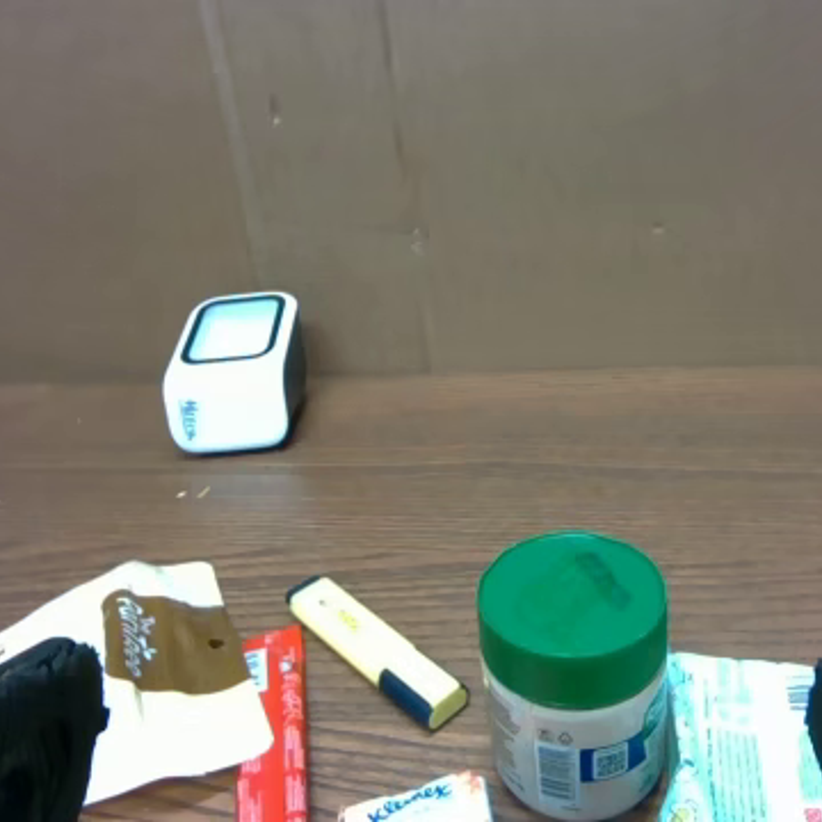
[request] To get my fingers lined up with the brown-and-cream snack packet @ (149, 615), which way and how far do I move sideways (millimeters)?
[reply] 150 mm to the left
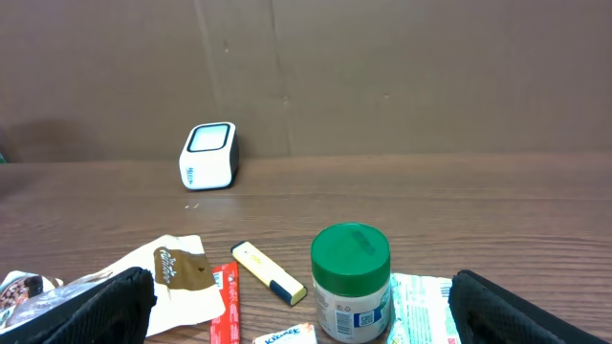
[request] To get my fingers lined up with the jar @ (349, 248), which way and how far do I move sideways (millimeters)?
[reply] 37 mm to the right
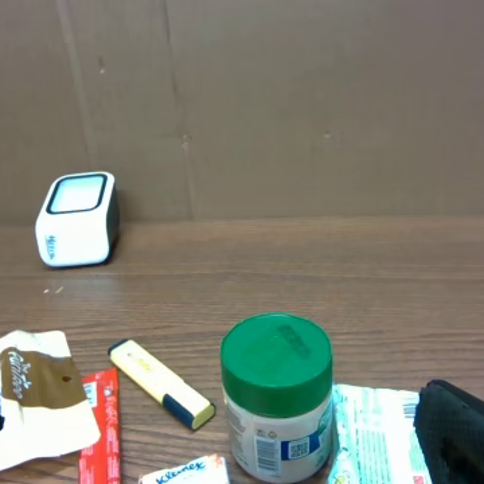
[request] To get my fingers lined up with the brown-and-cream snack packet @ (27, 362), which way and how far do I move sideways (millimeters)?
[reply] 149 mm to the left
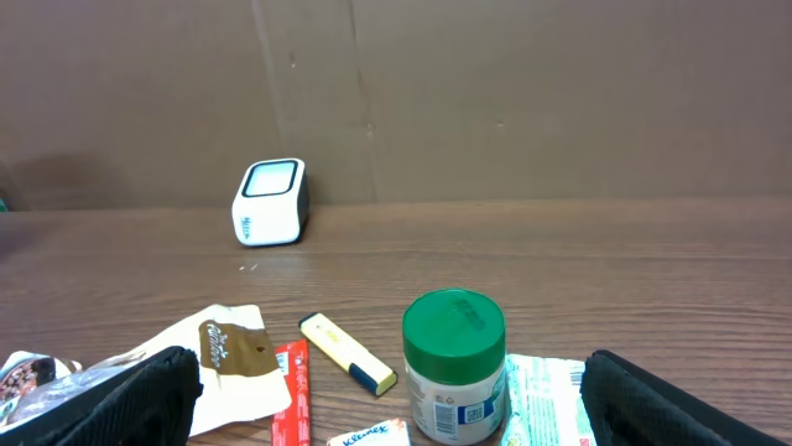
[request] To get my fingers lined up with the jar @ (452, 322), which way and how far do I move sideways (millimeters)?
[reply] 37 mm to the right
